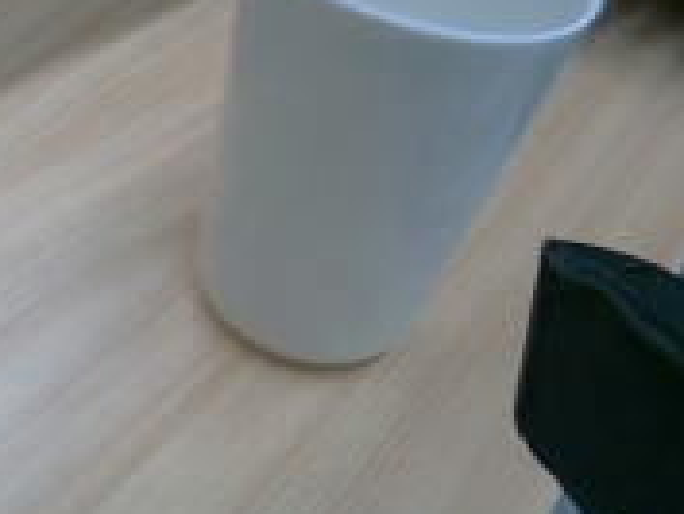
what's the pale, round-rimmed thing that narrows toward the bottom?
it's a plain white cup.
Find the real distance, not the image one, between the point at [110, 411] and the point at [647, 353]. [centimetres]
14.6cm.
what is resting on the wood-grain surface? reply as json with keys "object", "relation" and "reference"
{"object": "white cup", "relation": "on", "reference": "wood-grain surface"}
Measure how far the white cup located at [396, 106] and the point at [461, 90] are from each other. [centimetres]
1.2cm.
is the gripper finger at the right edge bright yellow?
no, it's black
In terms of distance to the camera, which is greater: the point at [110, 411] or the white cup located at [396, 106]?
The point at [110, 411].
